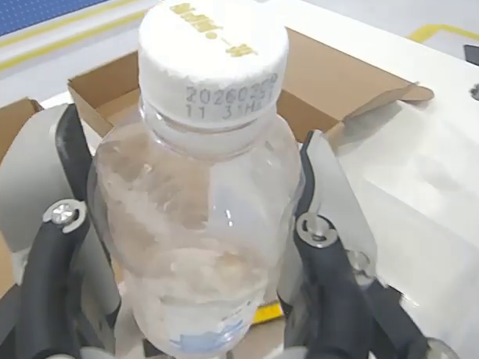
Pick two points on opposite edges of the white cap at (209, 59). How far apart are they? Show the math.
Real size ≈ 3.1 cm
Endpoints: (138, 59), (286, 59)
Size in pixels = 286 − 138 = 148 px
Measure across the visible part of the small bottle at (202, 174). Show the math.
Real size ≈ 5.7 cm
Endpoints: (98, 148), (296, 198)
Size in pixels = √((296 − 98)² + (198 − 148)²) = 204 px
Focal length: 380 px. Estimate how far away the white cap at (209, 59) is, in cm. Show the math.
Distance from the camera = focal length × real size ÷ size in pixels = 380 × 3.1 ÷ 148 = 8.0 cm
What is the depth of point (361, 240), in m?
0.096
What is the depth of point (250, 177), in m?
0.096
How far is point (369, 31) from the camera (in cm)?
76.8
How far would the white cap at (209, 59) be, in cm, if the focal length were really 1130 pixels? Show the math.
Distance from the camera = focal length × real size ÷ size in pixels = 1130 × 3.1 ÷ 148 = 23.7 cm
